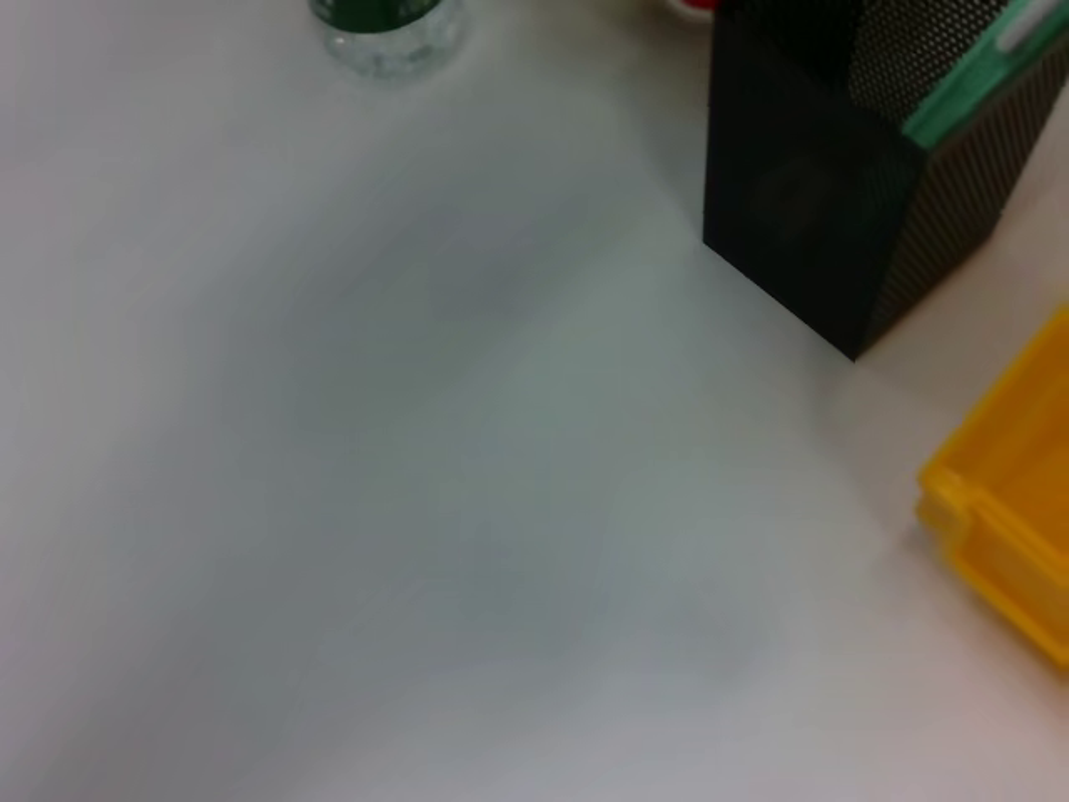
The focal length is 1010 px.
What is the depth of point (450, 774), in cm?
29.8
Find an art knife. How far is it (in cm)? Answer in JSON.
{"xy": [976, 86], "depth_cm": 27.9}
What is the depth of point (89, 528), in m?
0.346
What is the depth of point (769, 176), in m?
0.300
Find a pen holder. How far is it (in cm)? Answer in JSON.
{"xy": [825, 194], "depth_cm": 28.5}
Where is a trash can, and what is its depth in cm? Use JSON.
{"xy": [1011, 527], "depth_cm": 24.6}
